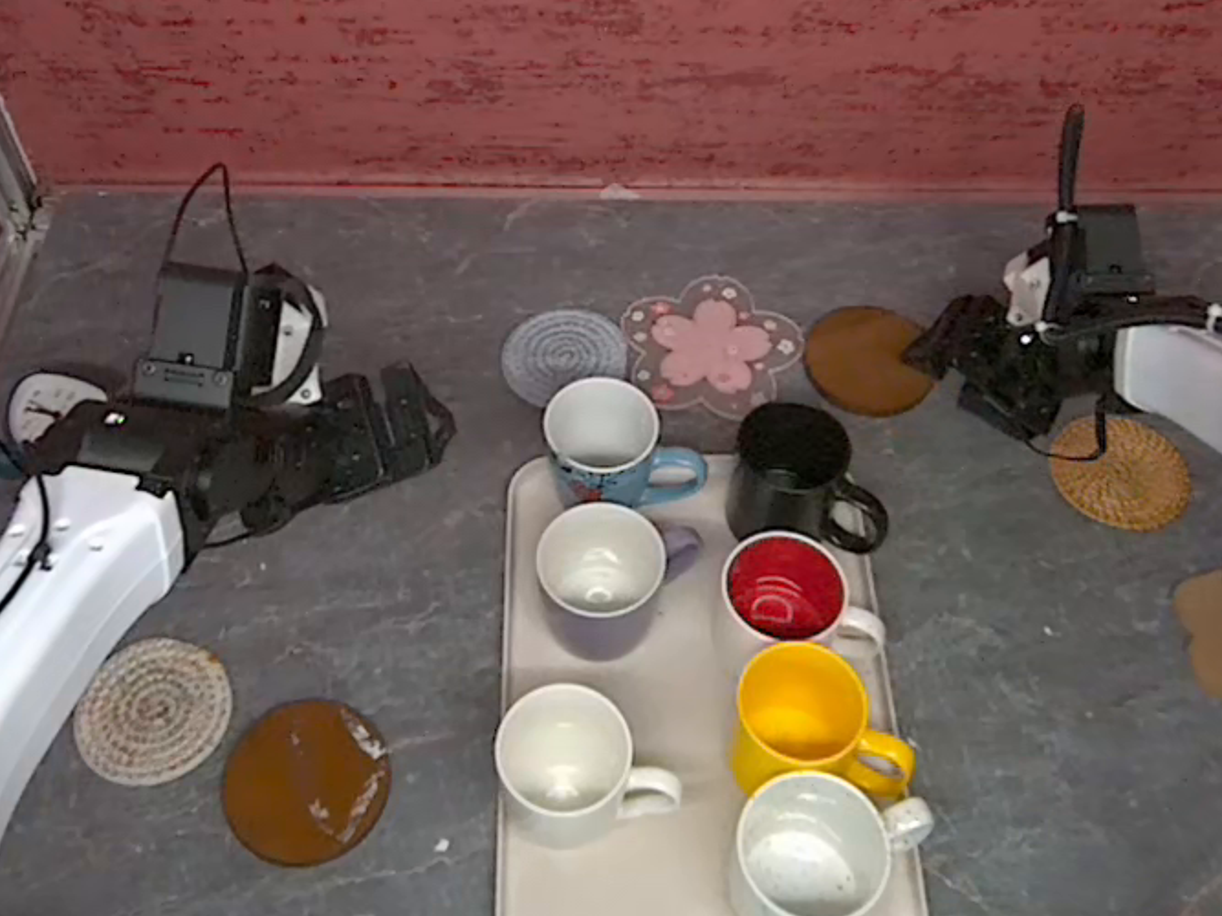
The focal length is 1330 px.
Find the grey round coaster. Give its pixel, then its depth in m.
(545, 352), 1.119 m
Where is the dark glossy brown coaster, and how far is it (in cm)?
(306, 783), 88.8 cm
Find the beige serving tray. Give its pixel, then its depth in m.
(717, 783), 0.896 m
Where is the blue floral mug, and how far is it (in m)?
(601, 431), 1.002 m
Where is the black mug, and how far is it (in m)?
(788, 455), 0.954 m
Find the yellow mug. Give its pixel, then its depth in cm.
(799, 709), 89.5 cm
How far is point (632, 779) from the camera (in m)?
0.80
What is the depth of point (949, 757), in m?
0.91
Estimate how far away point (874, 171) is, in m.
1.25
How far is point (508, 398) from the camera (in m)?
1.09
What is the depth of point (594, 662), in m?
0.94
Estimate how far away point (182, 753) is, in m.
0.90
